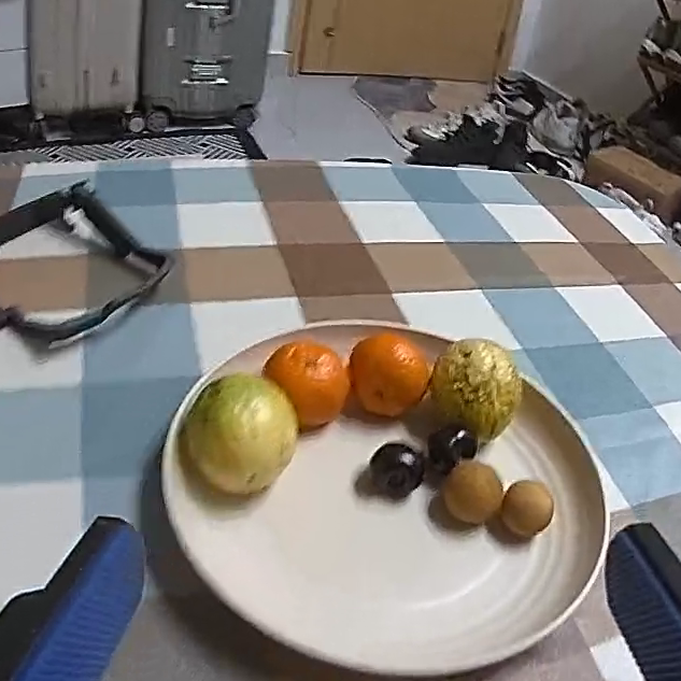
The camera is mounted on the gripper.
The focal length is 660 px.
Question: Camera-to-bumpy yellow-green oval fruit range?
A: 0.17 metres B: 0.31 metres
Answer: B

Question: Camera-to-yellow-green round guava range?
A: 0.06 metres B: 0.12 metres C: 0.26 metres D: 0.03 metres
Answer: C

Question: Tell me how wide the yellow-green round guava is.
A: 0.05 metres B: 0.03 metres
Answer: A

